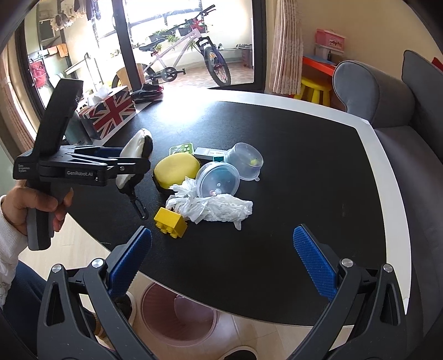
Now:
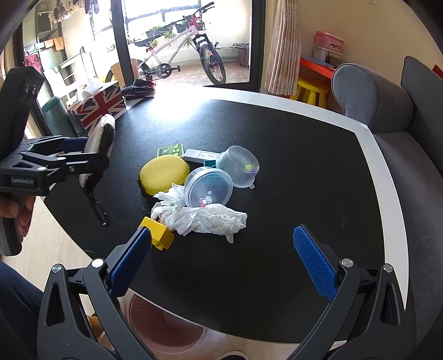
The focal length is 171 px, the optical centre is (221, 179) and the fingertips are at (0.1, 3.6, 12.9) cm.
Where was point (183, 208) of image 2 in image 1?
[195, 198]
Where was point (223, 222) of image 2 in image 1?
[231, 209]
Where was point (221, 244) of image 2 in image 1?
[229, 231]
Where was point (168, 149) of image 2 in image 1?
[179, 148]
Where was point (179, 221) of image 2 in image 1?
[192, 209]
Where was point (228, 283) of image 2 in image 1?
[236, 267]
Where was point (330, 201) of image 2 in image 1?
[331, 193]
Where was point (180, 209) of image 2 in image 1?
[193, 199]
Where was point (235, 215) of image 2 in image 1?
[242, 204]
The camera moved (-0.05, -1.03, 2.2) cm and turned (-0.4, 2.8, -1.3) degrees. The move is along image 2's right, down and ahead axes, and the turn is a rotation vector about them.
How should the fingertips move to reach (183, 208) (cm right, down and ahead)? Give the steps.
Match in image 1: (195, 198)
Lens distortion: small
With the camera's turn undone = (195, 198) rotated by (0.4, -2.8, 1.3) degrees = (186, 196)
Shift in y = 196 - 208 = -12 px
Pixels from centre = 196 - 179 = 17 px
Depth = (focal length * move down - pixels from centre * move ahead) / shift = (171 * (-1.03) - 17 * 2.2) / (-12) = (-176.13 - 37.4) / (-12) = -213.53 / (-12) = 17.8 cm
Right of the camera: about -4.1 cm
Down from the camera: about 3.1 cm
Offset = (right, down, depth) - fingertips = (-4.1, 3.1, 17.8) - (0.1, 3.6, 12.9) = (-4.2, -0.5, 4.9) cm
Between the fingers? no
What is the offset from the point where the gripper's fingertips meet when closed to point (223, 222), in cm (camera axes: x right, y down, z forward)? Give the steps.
Match in image 1: (231, 209)
Lens distortion: small
With the camera's turn undone = (231, 209) rotated by (0.4, -2.8, 1.3) degrees = (222, 208)
Shift in y = 208 - 222 = -14 px
Pixels from centre = 208 - 179 = 29 px
Depth = (focal length * move down - pixels from centre * move ahead) / shift = (171 * (-1.03) - 29 * 2.2) / (-14) = (-176.13 - 63.8) / (-14) = -239.93 / (-14) = 17.1 cm
Right of the camera = (x - centre x) * depth / focal length = (223 - 221) * 17.1 / 171 = 0.2 cm
Down from the camera = (y - centre y) * depth / focal length = (222 - 179) * 17.1 / 171 = 4.3 cm
Offset = (right, down, depth) - fingertips = (0.2, 4.3, 17.1) - (0.1, 3.6, 12.9) = (0.1, 0.7, 4.2) cm
Between the fingers? no
